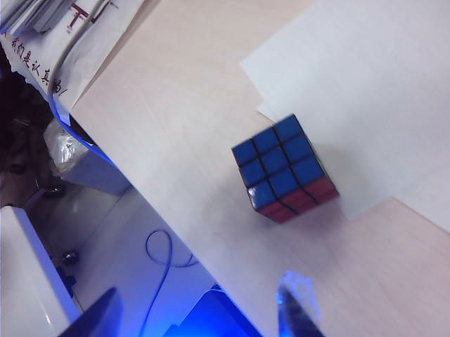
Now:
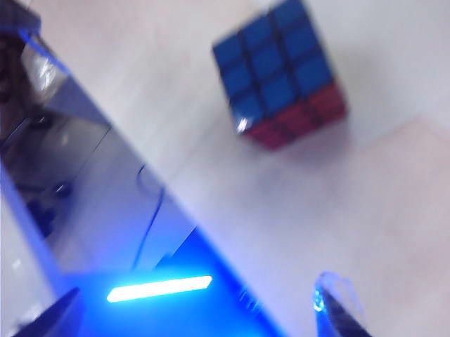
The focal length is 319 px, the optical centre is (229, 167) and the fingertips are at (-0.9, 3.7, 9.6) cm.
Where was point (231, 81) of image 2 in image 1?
[247, 173]
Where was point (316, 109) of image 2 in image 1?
[312, 193]
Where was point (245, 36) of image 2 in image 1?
[256, 142]
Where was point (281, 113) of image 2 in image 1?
[286, 196]
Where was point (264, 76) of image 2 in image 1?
[271, 172]
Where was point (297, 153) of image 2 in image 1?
[299, 225]
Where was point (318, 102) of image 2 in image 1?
[314, 188]
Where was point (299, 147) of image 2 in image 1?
[301, 221]
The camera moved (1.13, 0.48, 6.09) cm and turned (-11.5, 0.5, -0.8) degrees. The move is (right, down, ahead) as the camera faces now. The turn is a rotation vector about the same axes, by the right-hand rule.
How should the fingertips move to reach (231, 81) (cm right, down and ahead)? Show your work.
Same point in image 1: (247, 173)
Lens distortion: small
Without the rotation = (247, 173) rotated by (11.5, -0.5, 0.8) degrees = (245, 109)
Parallax in y = 109 - 81 = 28 px
Pixels from centre = 109 - 167 = -58 px
Depth = (focal length * move down - pixels from centre * move ahead) / parallax = (319 * 0.48 - (-58) * 6.09) / 28 = (153.12 - (-353.22)) / 28 = 506.34 / 28 = 18.1 cm
Right of the camera = (x - centre x) * depth / focal length = (231 - 229) * 18.1 / 319 = 0.1 cm
Down from the camera = (y - centre y) * depth / focal length = (81 - 167) * 18.1 / 319 = -4.9 cm
Offset = (right, down, depth) - fingertips = (0.1, -4.9, 18.1) - (-0.9, 3.7, 9.6) = (1.0, -8.6, 8.5) cm
Would closing now pinch that exact spot? no
